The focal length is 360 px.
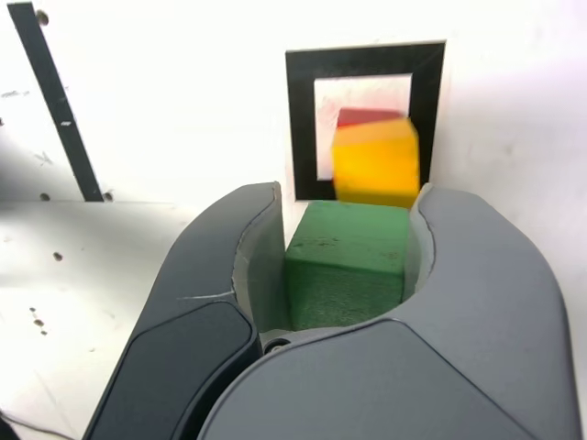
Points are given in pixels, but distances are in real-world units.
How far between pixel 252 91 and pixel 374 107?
0.273 ft

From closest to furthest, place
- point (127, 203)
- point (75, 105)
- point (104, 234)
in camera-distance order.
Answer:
point (75, 105), point (127, 203), point (104, 234)

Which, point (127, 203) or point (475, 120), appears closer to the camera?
point (475, 120)

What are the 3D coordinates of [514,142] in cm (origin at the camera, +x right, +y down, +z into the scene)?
(14.7, -5.1, 23.3)

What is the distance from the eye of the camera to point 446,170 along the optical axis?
249mm

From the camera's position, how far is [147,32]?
0.778 feet

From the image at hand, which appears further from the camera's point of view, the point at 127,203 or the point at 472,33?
the point at 127,203

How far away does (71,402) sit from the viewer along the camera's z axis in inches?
19.19

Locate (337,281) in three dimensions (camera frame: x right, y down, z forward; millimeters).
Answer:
(15, 20, 119)

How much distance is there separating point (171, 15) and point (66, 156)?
5.92 inches

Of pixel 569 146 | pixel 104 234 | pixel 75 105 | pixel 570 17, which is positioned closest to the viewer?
pixel 570 17

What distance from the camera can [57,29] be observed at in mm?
246

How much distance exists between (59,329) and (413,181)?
0.432m

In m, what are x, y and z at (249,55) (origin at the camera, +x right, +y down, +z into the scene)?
(-0.027, -0.108, 0.234)

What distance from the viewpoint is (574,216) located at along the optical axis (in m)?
0.250

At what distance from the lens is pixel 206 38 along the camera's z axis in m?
0.233

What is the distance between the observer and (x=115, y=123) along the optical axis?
10.75 inches

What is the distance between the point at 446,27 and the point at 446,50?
0.043 ft

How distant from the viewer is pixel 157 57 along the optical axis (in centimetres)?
24.4

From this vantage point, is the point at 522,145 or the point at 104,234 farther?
the point at 104,234

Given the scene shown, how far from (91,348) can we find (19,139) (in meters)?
0.252

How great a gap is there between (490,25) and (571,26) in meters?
0.043

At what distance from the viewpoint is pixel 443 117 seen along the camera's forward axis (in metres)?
0.233
